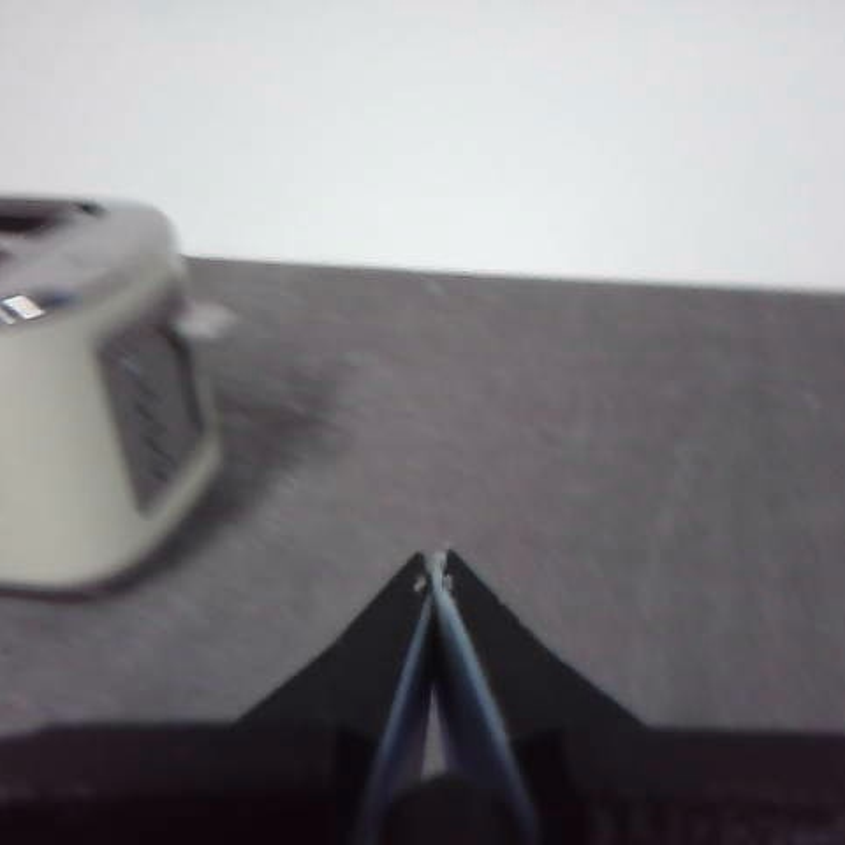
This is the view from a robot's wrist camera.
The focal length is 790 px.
Determine whether the toaster at (25, 425) is within 0.2 m of the end-effector fingertips.
No
